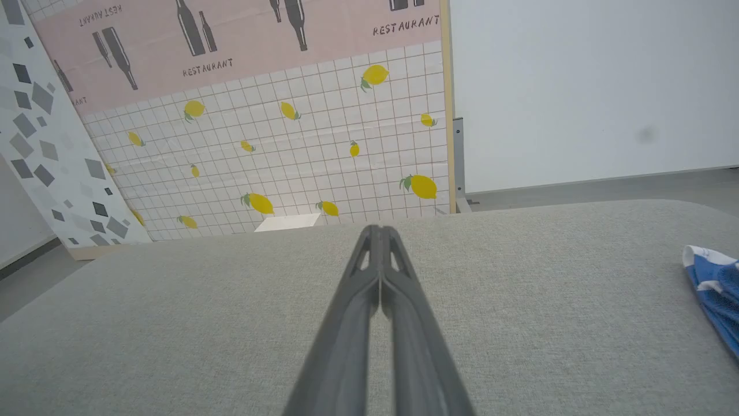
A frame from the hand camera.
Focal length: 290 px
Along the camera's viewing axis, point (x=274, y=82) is eight hundred forty-three millimetres out.
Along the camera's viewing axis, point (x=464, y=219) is four hundred nine millimetres out.
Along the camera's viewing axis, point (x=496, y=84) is nine hundred thirty-five millimetres out.
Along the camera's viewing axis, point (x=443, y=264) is three hundred eighteen millimetres out.
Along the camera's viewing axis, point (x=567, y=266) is two hundred eighty-three millimetres out.
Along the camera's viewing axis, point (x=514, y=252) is three hundred nineteen millimetres out.
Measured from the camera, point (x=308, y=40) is seven hundred eighty millimetres away.
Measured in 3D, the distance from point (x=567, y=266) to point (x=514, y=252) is fifty-two millimetres.
